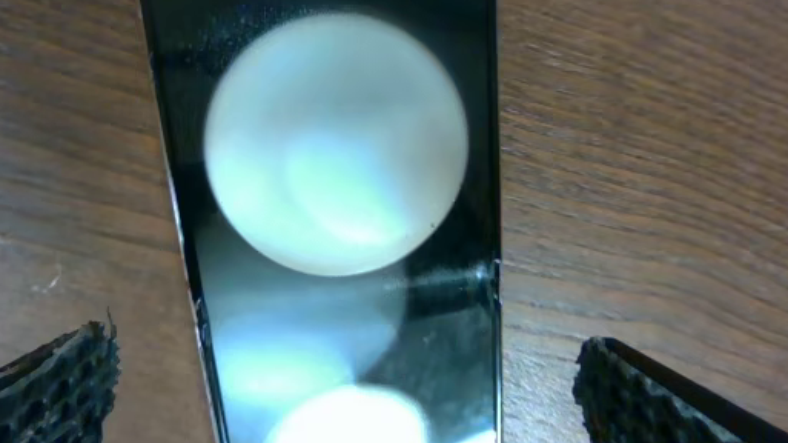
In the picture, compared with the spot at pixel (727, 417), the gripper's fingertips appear higher.
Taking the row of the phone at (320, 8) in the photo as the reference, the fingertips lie below it.
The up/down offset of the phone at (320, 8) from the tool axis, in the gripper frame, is 6 cm up.
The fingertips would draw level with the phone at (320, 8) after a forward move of 4 cm.
